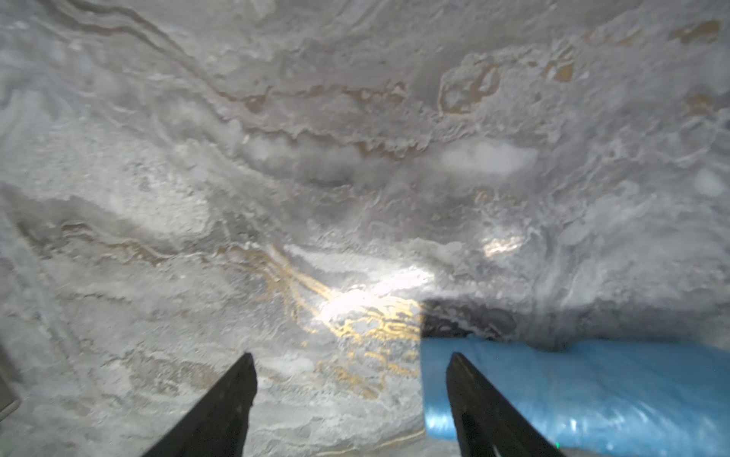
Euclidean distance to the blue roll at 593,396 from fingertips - 0.085m
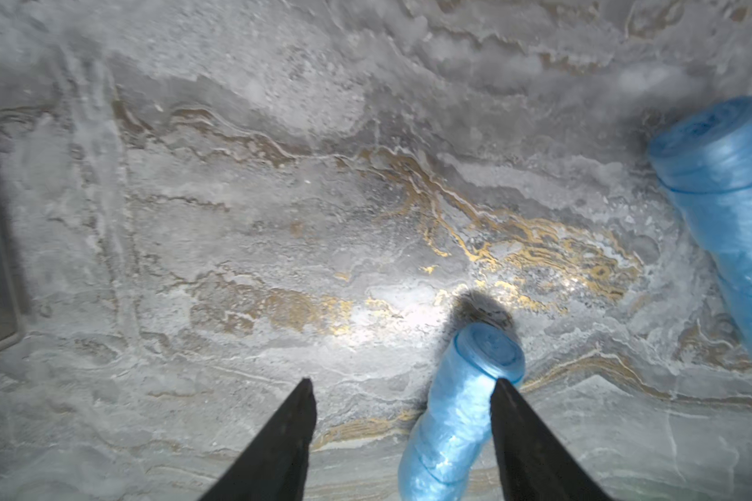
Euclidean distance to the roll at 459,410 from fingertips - 0.068m
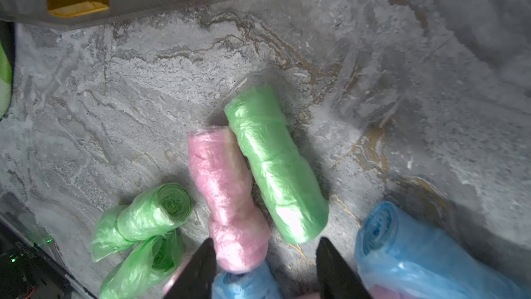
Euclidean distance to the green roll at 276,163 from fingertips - 0.053m
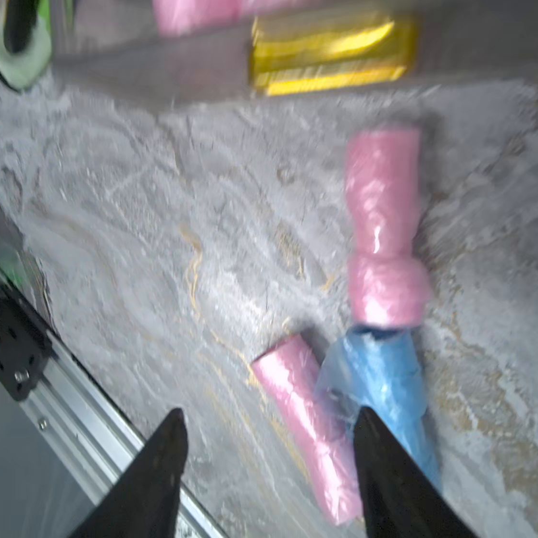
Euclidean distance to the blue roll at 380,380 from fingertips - 0.104m
